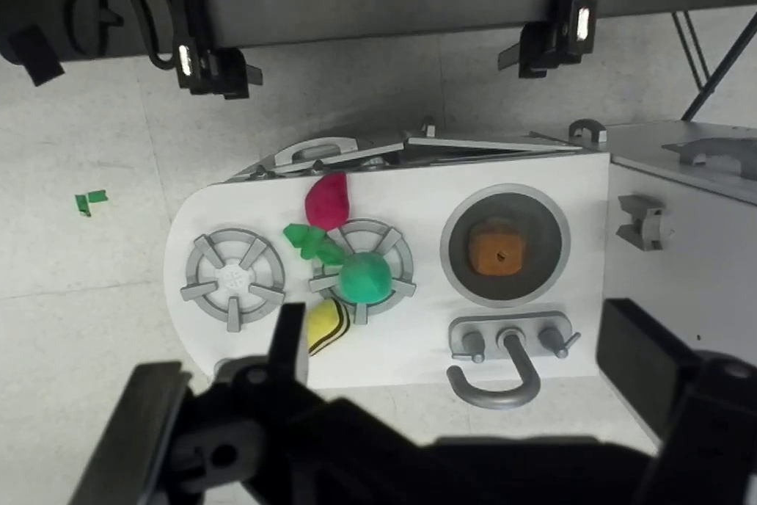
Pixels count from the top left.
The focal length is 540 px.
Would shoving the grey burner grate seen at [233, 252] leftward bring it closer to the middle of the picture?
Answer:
no
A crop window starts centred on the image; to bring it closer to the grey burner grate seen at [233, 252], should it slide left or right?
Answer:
left
